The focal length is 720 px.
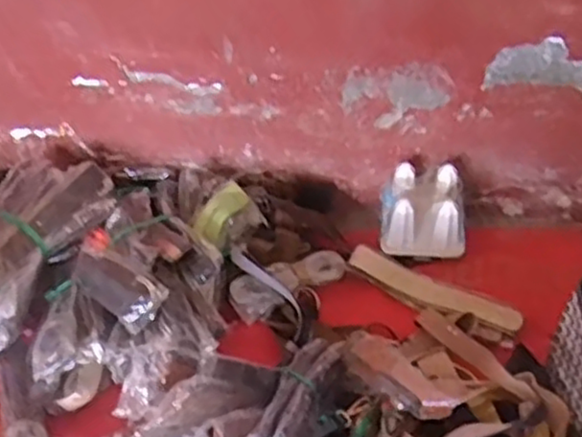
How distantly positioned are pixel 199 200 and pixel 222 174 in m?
0.094

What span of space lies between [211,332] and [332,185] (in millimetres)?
342

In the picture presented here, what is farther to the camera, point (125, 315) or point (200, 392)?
point (125, 315)

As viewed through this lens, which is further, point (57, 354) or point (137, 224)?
point (137, 224)

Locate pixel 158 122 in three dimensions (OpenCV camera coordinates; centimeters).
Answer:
(-20.1, -14.6, 110.8)

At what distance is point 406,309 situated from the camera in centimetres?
103.2

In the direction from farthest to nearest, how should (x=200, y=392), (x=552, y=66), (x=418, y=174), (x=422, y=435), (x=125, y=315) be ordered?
1. (x=418, y=174)
2. (x=552, y=66)
3. (x=125, y=315)
4. (x=422, y=435)
5. (x=200, y=392)

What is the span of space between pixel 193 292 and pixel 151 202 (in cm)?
17.7

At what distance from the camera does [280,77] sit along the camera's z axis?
3.367 ft

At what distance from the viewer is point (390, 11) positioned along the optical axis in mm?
932

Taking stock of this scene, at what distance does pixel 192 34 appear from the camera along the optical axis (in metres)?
0.993

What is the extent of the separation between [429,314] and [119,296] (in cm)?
39.7

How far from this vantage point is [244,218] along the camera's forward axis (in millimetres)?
1043

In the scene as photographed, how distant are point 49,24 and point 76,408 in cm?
51.9

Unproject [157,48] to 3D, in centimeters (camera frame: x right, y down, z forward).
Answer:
(-18.5, -23.7, 101.7)

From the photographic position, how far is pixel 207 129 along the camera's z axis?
111.1cm

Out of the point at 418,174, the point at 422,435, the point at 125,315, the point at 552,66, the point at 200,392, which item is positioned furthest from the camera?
the point at 418,174

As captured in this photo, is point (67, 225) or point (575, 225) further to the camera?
point (575, 225)

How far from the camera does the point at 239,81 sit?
3.420ft

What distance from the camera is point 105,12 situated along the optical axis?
0.985 metres

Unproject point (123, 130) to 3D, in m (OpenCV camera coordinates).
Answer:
(-0.259, -0.135, 1.127)

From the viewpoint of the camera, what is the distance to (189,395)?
2.184ft

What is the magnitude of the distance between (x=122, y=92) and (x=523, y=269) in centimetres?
65.5
